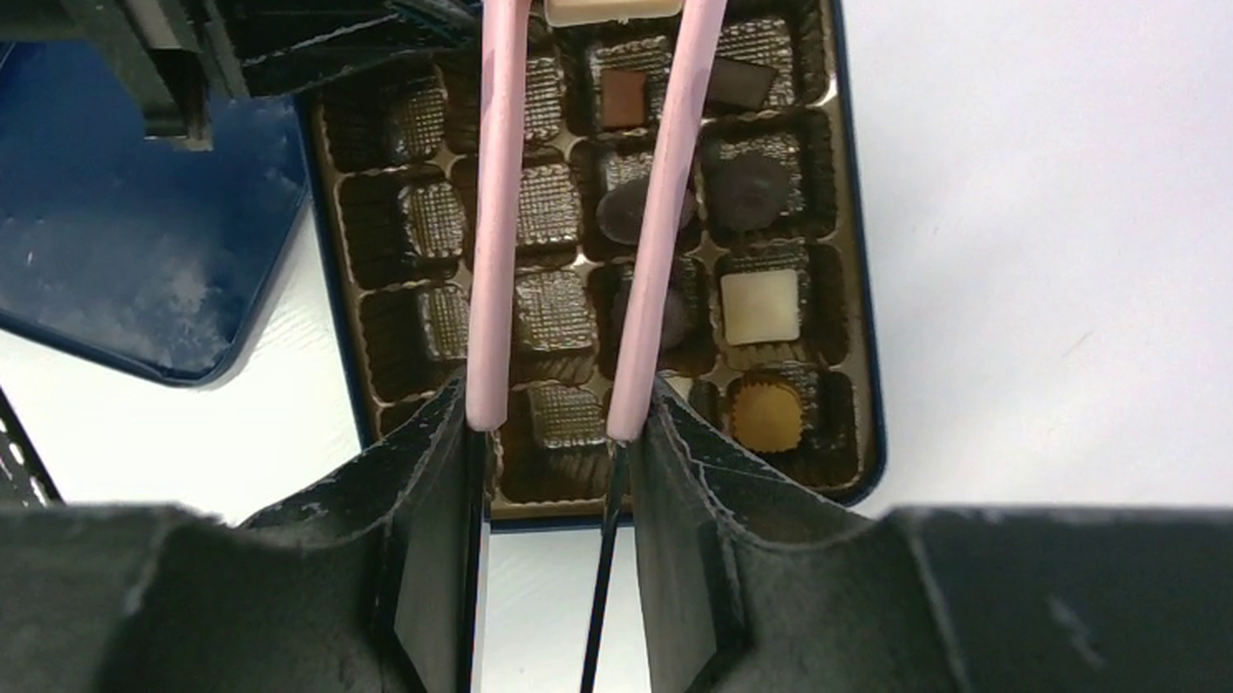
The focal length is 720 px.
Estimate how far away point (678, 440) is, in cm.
10.1
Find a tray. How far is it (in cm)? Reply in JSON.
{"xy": [400, 113], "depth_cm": 25.4}
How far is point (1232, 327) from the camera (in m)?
0.36
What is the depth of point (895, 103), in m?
0.38
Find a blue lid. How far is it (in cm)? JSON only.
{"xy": [96, 237], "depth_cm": 36.2}
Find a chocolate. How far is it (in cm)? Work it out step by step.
Pixel: (623, 83)
Endpoints: (623, 70), (623, 128)
Span in pixels = 128 - 70 = 58 px
True span ≈ 2.0 cm
Depth = focal length × true span / span in pixels = 720 × 2.0 / 58 = 24.8 cm
